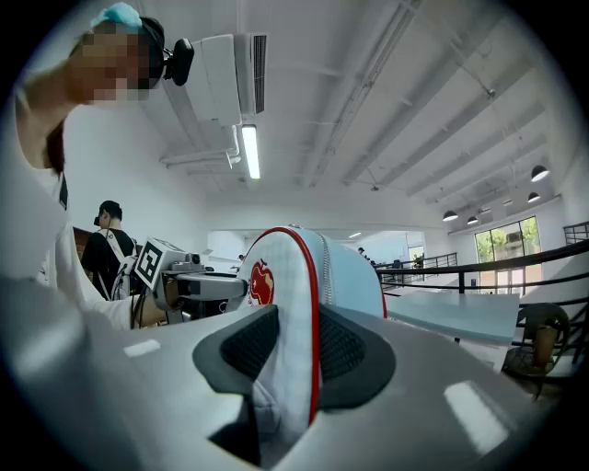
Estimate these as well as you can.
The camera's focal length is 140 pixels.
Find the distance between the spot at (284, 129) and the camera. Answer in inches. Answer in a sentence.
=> The range from the camera to the spot at (284, 129) is 88.4 in.
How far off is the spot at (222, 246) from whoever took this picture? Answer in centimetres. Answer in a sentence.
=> The z-distance from the camera to the spot at (222, 246) is 448.3 cm.
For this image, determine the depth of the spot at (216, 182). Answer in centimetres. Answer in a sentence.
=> The spot at (216, 182) lies at roughly 320.7 cm from the camera.
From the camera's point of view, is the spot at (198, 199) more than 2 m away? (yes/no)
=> yes
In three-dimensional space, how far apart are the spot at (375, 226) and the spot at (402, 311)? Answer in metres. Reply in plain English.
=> Straight-line distance, the spot at (375, 226) to the spot at (402, 311): 3.937 m.
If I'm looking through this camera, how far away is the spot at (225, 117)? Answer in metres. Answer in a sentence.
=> The spot at (225, 117) has a depth from the camera of 1.233 m.
